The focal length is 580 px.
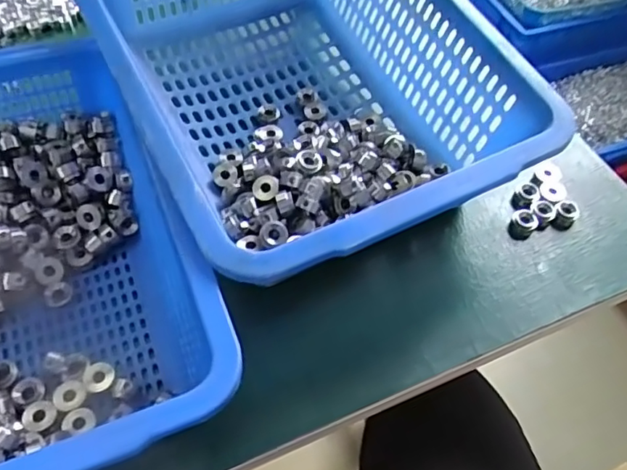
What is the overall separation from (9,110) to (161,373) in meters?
0.233

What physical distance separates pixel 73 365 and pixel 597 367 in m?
1.316

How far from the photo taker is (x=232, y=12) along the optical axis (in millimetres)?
559

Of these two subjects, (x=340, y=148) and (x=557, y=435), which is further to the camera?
(x=557, y=435)

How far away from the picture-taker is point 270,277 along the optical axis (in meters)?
0.316

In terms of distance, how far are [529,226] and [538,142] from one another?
0.107 metres

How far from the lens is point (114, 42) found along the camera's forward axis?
391 mm

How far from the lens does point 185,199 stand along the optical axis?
0.334m

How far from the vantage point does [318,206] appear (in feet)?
1.334

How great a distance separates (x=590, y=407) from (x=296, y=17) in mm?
1255

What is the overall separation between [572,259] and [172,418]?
329mm

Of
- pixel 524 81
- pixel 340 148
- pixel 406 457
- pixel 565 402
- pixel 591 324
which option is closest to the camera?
pixel 524 81

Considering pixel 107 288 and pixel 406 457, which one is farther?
pixel 406 457

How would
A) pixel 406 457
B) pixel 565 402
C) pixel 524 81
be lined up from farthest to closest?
pixel 565 402 > pixel 406 457 > pixel 524 81

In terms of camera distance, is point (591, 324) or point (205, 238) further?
point (591, 324)

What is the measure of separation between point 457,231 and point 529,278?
67 millimetres

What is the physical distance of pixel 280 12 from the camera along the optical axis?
1.916ft

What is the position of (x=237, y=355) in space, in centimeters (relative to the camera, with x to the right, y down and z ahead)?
(-3.9, 6.2, 29.5)

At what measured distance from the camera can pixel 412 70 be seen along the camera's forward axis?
50.5 centimetres

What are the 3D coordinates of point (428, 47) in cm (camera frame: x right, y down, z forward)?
(9.6, -15.7, 48.3)

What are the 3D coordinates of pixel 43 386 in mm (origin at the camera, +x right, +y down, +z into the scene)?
(-172, 97, 369)

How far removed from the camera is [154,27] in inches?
21.13

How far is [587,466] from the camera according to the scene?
1.464 metres
